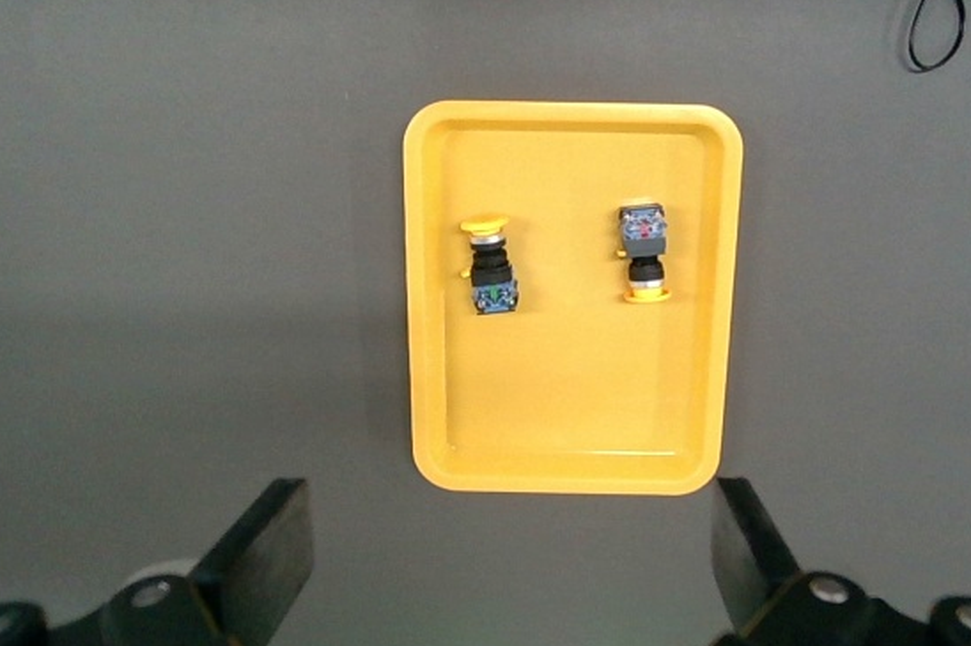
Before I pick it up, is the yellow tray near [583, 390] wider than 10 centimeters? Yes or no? Yes.
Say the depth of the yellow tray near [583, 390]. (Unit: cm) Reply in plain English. Looks like 60.6 centimeters.
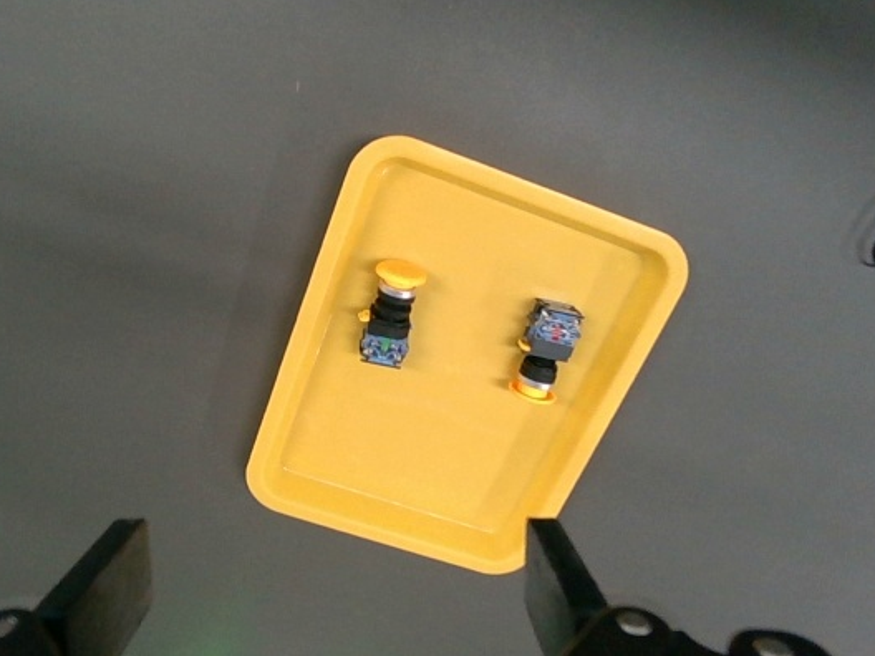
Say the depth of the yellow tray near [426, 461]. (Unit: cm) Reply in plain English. Looks like 56.6 centimeters.
